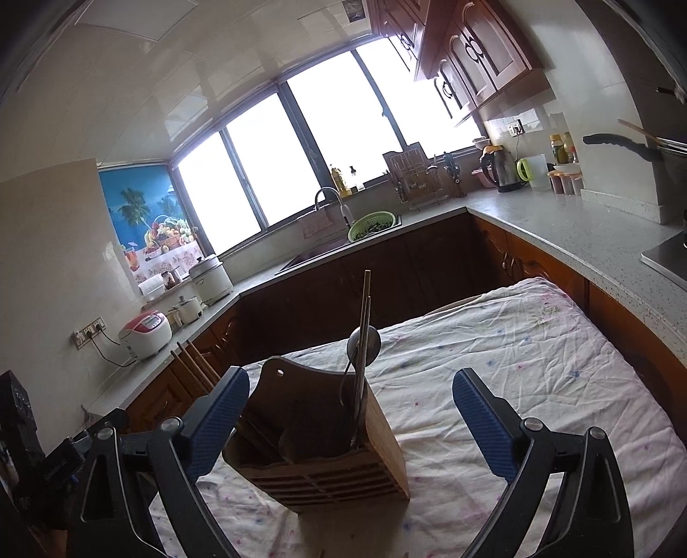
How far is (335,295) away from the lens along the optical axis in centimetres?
150.0

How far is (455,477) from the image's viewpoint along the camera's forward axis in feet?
0.710

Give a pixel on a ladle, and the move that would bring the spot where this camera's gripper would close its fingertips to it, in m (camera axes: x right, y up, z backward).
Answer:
(364, 341), offset (0.011, 0.000, -0.075)

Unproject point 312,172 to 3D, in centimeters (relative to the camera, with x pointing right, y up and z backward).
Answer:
(-29.5, 99.3, -197.3)

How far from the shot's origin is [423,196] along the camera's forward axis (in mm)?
1545

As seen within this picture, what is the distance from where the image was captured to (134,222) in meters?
1.547

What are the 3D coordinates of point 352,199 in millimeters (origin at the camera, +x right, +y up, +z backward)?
(25, 674, -1787)

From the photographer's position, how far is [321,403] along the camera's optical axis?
0.233 meters

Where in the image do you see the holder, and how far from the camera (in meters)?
[378, 447], 0.187 meters

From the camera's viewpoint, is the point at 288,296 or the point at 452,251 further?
the point at 288,296

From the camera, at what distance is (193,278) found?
164.8 centimetres

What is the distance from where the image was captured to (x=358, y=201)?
1.786m

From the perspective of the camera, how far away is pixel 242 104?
5.724ft

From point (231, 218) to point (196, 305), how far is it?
110.5 cm

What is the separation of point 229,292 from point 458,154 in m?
1.888

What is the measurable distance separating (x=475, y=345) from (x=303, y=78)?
2.332 metres

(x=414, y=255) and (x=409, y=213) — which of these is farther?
(x=409, y=213)

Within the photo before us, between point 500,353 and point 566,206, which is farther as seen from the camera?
point 566,206

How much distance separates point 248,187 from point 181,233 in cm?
77.1
